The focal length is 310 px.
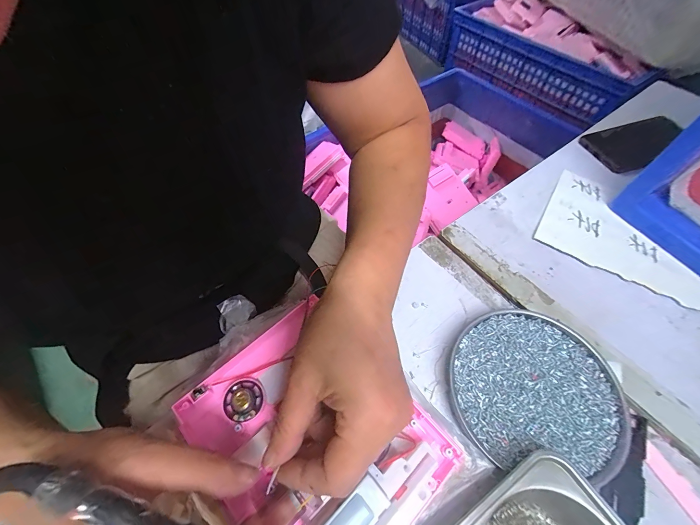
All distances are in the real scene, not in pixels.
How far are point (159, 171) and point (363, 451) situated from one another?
405mm

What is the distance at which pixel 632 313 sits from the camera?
31.0cm

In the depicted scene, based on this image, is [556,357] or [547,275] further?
[547,275]

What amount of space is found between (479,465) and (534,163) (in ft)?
3.42

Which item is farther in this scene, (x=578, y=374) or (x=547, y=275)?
(x=547, y=275)

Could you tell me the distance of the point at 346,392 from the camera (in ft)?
0.54

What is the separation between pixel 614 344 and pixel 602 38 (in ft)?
4.47

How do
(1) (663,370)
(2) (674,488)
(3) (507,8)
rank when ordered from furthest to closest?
(3) (507,8), (1) (663,370), (2) (674,488)

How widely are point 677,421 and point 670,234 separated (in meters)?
0.21

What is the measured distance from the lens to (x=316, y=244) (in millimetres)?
403

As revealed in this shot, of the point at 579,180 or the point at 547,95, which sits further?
the point at 547,95

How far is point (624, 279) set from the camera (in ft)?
1.09

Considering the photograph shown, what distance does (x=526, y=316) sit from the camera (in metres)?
0.29

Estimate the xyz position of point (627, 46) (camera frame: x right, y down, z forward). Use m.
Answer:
(0.996, -0.776, 1.120)

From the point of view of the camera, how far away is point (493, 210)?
1.260ft

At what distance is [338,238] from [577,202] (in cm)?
31.0

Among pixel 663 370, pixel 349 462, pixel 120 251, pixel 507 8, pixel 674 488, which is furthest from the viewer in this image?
pixel 507 8

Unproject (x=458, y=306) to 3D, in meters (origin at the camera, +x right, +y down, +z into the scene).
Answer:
(0.110, 0.045, 0.315)

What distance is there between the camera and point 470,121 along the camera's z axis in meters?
1.15

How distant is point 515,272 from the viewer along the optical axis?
331mm

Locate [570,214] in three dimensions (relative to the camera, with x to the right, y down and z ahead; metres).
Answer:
(0.271, -0.059, 0.381)

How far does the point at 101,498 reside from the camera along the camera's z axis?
0.13 m

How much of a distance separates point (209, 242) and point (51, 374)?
21.6cm
